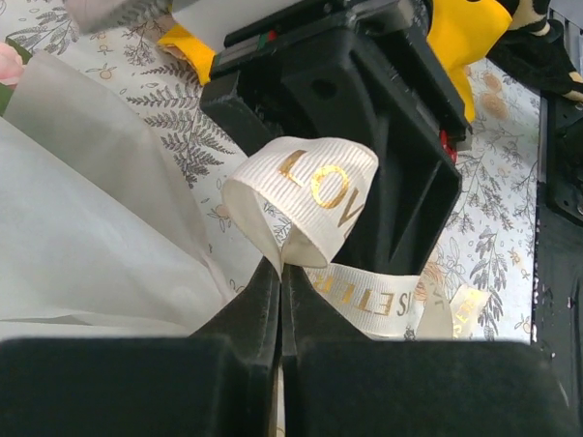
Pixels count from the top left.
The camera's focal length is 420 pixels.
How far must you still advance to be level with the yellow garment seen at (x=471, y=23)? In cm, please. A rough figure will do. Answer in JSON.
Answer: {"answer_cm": 27}
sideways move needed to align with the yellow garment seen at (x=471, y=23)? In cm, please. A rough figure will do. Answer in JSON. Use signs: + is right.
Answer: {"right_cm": 16}
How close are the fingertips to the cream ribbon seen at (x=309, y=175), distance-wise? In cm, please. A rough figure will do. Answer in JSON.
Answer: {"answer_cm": 5}
